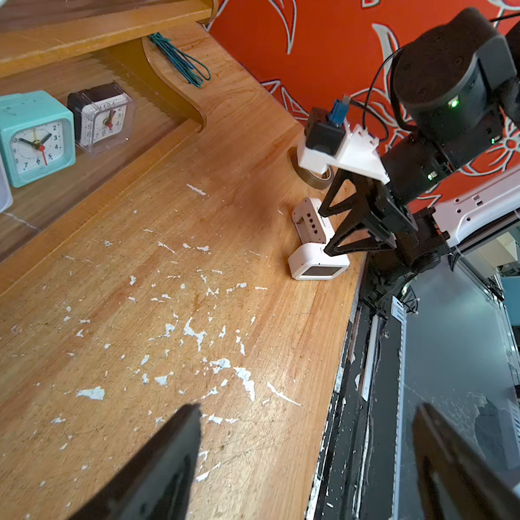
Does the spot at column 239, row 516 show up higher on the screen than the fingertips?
No.

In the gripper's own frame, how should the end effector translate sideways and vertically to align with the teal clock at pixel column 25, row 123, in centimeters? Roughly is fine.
Left by 22 centimeters, up by 7 centimeters.

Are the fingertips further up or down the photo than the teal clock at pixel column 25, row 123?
Down.

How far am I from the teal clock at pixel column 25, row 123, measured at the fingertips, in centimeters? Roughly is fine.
30 centimeters.

